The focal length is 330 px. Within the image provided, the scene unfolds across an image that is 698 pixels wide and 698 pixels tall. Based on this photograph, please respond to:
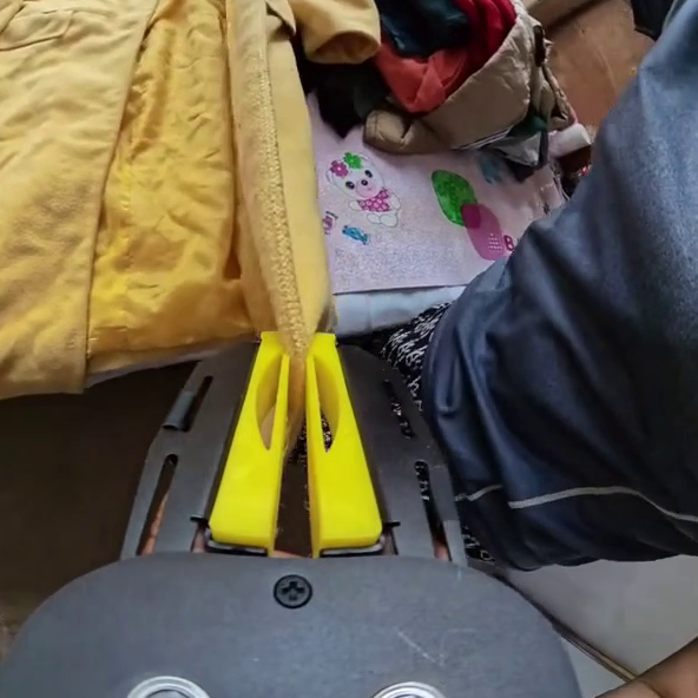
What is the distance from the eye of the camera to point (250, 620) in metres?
0.041

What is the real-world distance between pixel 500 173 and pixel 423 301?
459mm

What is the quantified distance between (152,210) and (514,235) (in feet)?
2.412

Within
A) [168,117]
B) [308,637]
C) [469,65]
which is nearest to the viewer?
[308,637]

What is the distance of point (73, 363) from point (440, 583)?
0.372m

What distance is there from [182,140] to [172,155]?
2.4 centimetres

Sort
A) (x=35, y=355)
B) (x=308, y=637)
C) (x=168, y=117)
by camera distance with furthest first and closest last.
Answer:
1. (x=168, y=117)
2. (x=35, y=355)
3. (x=308, y=637)

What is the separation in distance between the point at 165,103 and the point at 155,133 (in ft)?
0.168

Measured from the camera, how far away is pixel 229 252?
341 millimetres

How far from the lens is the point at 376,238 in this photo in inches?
19.39

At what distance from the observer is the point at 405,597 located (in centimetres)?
4.8

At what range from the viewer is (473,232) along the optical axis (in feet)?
2.044

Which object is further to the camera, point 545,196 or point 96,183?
point 545,196

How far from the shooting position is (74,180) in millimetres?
247

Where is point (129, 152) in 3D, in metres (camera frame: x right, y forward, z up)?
(-0.246, 0.285, 0.232)

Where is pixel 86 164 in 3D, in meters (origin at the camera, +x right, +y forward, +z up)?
(-0.281, 0.253, 0.208)

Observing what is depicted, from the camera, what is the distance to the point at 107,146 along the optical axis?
0.265 m

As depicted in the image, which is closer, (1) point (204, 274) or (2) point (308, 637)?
(2) point (308, 637)

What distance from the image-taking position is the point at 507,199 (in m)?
0.709

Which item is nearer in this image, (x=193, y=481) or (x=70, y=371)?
(x=193, y=481)

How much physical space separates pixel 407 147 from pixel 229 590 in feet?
2.070

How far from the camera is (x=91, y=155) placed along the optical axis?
0.255 m

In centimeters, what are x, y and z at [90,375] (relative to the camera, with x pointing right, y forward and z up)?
(-27.7, 28.5, -3.1)
